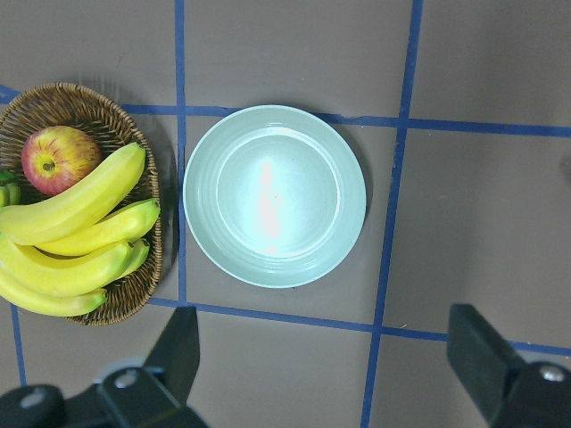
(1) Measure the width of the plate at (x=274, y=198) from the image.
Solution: 19.4 centimeters
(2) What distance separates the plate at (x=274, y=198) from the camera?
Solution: 45.7 centimeters
